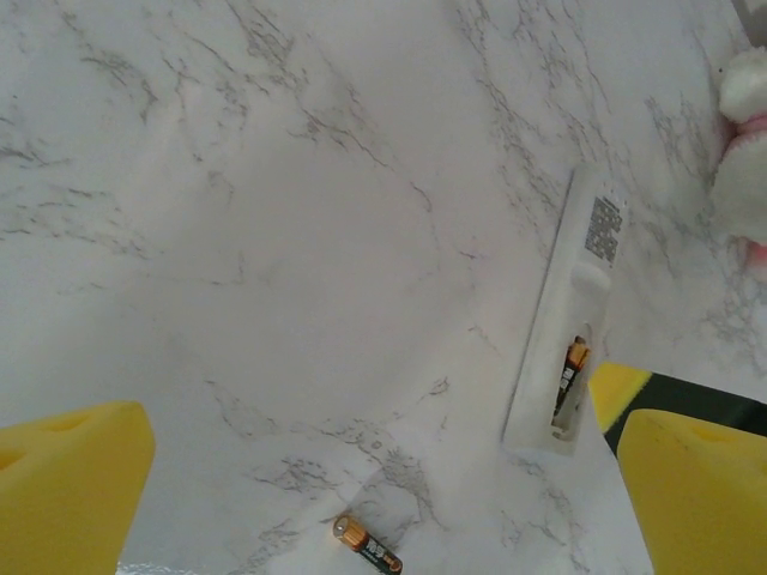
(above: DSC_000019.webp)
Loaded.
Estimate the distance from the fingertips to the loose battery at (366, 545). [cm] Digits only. 14
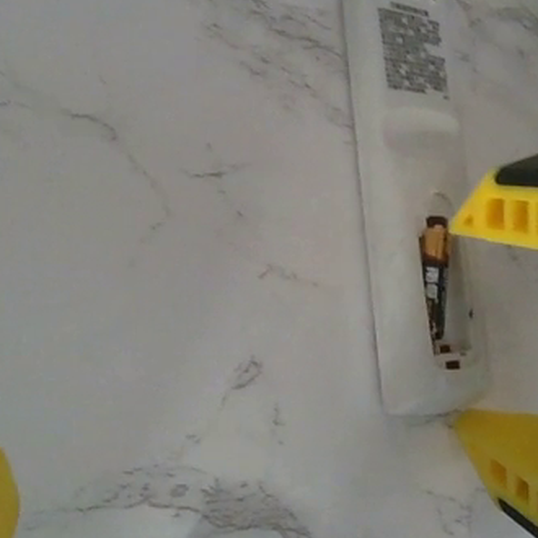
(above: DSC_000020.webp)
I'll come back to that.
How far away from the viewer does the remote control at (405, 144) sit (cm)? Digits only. 25
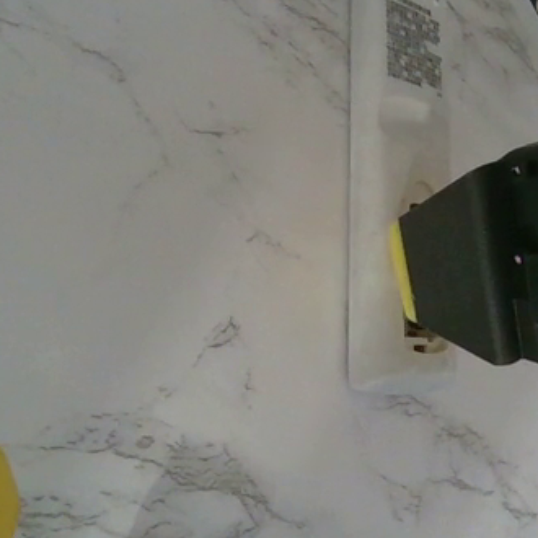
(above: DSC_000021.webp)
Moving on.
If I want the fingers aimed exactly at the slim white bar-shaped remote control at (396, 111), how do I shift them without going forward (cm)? 2 to the right, 1 up
